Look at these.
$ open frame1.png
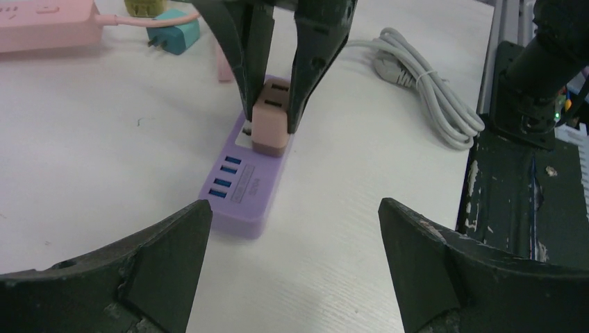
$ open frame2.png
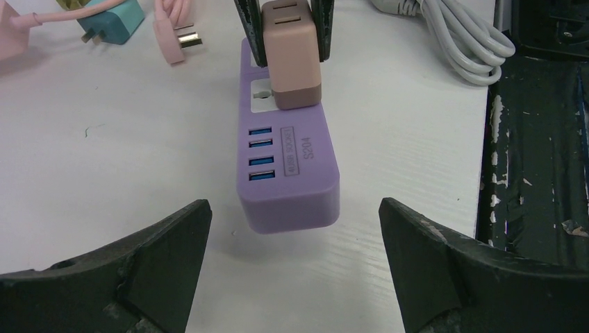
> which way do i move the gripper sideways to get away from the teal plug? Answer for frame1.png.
Right
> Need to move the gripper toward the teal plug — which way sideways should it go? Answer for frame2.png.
Left
